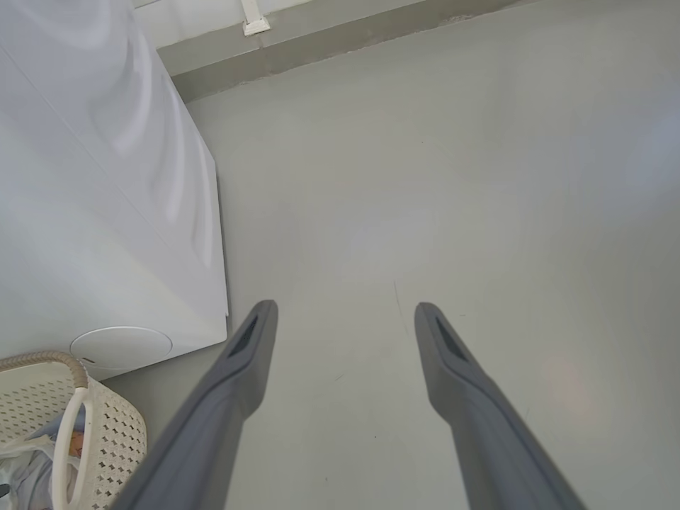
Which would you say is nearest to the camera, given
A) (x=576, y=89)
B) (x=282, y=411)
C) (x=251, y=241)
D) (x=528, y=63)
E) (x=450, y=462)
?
(x=450, y=462)

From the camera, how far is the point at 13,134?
20.2 cm

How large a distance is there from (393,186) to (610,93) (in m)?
0.441

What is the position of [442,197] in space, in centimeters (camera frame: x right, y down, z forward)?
(16.0, -8.9, 54.4)

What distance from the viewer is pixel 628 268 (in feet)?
1.388

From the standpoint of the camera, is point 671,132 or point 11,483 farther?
point 671,132

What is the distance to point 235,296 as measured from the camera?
509 millimetres

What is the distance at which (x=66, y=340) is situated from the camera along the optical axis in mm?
360

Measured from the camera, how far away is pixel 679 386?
340 mm

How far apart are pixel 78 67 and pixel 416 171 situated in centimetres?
46.9

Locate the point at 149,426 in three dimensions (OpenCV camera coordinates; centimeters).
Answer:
(-23.7, 21.5, 42.1)

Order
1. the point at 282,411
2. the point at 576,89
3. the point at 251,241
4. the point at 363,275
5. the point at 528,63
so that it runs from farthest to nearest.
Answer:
1. the point at 528,63
2. the point at 576,89
3. the point at 251,241
4. the point at 363,275
5. the point at 282,411

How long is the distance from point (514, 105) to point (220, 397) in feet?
2.428

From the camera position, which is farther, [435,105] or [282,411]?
[435,105]

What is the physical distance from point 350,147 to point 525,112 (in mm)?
322

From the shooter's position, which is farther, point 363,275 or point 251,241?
point 251,241

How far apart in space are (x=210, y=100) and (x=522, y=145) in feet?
2.383

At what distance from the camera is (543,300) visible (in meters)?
0.421

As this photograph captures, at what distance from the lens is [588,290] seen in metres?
0.417

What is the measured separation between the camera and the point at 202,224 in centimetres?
48.9

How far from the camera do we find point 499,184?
0.540 metres

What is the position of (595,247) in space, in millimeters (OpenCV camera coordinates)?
(332, -9, 448)

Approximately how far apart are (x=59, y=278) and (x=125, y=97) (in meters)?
0.202
